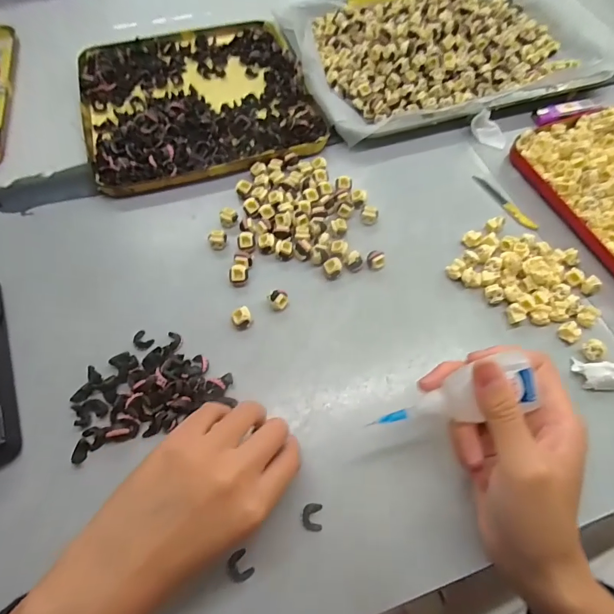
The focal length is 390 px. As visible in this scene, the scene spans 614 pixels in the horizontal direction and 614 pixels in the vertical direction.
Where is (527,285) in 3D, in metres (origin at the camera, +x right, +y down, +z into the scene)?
(0.189, -0.018, 0.338)

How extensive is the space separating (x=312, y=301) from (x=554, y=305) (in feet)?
0.655

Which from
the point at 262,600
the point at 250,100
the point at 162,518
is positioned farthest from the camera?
the point at 250,100

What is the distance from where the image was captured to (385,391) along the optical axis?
0.301m

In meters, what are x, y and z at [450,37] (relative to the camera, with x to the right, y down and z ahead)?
(0.164, -0.308, 0.451)

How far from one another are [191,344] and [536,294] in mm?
287

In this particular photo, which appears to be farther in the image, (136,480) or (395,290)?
(395,290)

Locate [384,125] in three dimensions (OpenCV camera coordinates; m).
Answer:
(0.080, -0.188, 0.410)

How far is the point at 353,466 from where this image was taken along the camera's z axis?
27.4cm

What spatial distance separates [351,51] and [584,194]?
1.013 ft

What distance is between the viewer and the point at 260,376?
306 mm

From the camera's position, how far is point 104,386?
29.1 cm

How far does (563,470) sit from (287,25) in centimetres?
54.9

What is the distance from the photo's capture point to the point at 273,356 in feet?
1.036

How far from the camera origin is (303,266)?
1.156ft

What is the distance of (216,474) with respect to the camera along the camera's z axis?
204 mm

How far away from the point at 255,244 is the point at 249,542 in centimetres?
23.0

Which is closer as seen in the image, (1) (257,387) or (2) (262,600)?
(2) (262,600)

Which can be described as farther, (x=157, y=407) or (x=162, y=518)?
(x=157, y=407)

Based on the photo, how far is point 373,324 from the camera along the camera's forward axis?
33.1cm

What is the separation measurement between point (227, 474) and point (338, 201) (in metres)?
0.261

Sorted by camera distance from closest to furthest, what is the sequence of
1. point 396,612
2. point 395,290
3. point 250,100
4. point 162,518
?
1. point 162,518
2. point 395,290
3. point 250,100
4. point 396,612

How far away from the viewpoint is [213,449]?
8.50 inches
